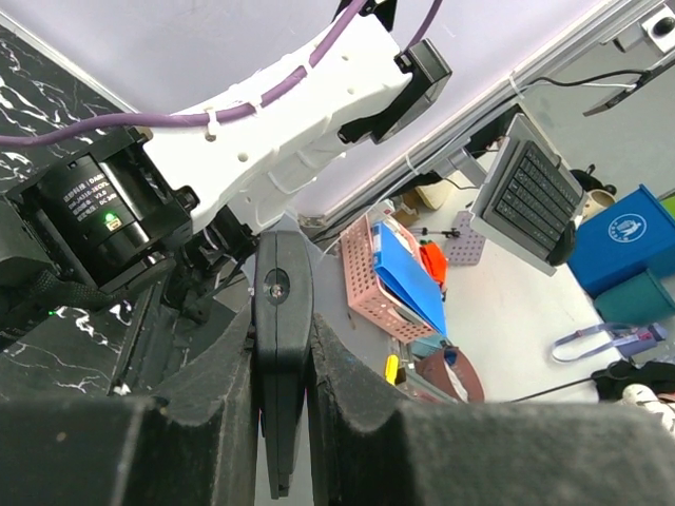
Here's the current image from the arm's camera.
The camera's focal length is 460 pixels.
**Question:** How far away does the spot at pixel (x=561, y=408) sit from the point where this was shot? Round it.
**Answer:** Close to 0.04 m.

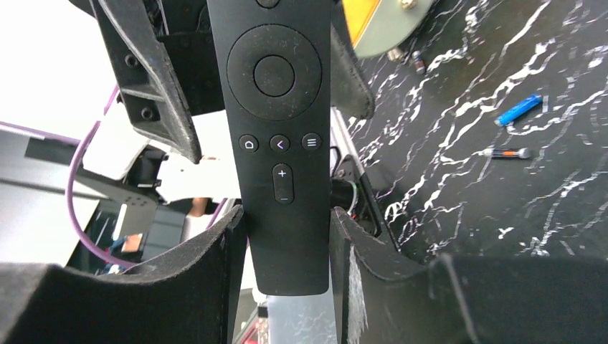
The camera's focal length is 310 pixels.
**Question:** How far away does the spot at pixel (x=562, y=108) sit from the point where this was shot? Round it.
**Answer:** Close to 0.28 m.

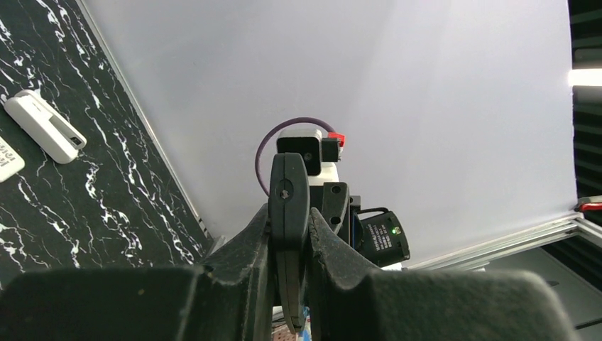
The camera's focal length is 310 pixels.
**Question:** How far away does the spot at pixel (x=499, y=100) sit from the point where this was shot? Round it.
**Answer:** Close to 0.72 m.

